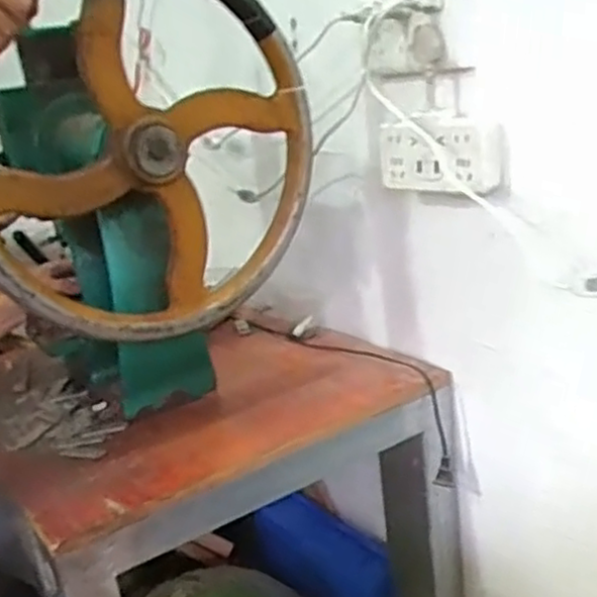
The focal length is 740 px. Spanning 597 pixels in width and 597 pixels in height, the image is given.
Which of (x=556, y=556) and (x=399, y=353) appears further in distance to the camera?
(x=399, y=353)

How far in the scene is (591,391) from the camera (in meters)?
0.760

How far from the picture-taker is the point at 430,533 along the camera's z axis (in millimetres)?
969

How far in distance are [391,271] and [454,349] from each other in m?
0.134

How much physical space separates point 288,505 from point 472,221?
26.26 inches

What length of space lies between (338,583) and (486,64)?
83.7 cm

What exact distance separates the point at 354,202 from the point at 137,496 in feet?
1.609

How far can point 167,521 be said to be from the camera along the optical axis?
732 millimetres

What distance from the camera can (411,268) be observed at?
3.105 feet

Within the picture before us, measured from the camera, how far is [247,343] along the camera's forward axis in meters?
1.113

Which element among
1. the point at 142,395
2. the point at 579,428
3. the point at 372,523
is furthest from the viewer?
the point at 372,523

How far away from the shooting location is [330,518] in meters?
1.208

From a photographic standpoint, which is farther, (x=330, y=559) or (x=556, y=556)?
(x=330, y=559)

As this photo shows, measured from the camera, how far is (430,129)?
0.776m

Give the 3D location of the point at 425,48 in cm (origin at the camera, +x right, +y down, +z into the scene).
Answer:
(12.9, -25.2, 76.6)

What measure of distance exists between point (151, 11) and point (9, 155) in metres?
0.553

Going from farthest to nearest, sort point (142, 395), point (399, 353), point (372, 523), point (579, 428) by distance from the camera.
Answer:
point (372, 523) → point (399, 353) → point (142, 395) → point (579, 428)

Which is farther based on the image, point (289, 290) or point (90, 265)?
point (289, 290)

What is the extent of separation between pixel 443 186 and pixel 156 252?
0.321 metres

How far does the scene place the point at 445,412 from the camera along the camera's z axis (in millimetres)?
915

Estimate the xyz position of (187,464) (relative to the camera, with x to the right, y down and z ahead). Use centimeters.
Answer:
(-11.9, 17.7, 78.6)

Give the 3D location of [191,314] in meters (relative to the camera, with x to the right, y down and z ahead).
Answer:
(-0.119, 0.018, 0.824)

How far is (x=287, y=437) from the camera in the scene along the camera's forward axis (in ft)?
2.668
